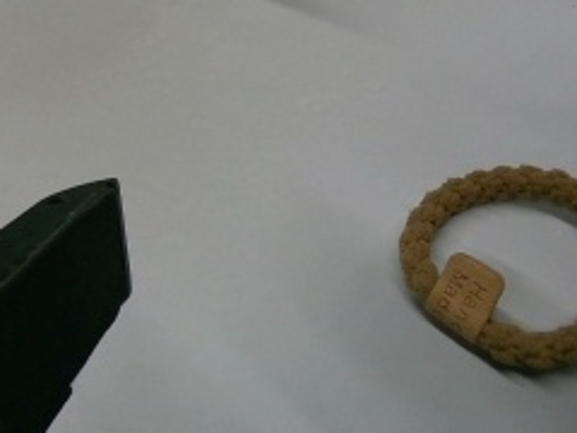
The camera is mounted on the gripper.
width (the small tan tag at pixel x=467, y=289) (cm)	1.4
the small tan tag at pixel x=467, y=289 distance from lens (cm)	12.3
